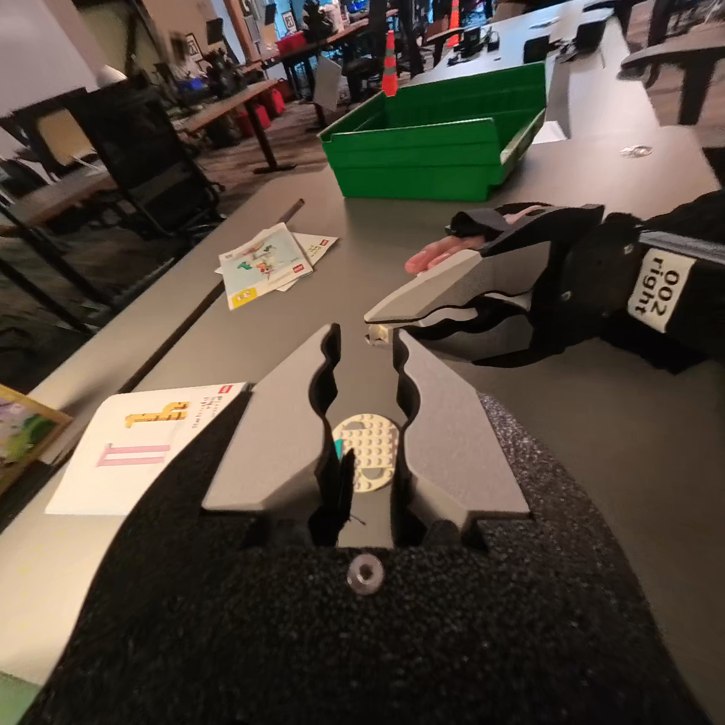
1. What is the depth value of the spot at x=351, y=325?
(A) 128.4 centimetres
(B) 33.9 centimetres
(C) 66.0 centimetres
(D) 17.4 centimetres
(B) 33.9 centimetres
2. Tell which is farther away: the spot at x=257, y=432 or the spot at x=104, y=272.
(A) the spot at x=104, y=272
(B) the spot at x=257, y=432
(A) the spot at x=104, y=272
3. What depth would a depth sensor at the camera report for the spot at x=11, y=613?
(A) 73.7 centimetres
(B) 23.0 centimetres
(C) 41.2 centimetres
(B) 23.0 centimetres
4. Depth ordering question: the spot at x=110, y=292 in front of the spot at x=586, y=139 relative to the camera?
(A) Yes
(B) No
(B) No
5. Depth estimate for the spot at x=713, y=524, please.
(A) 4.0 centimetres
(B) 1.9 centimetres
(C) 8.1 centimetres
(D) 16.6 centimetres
(D) 16.6 centimetres
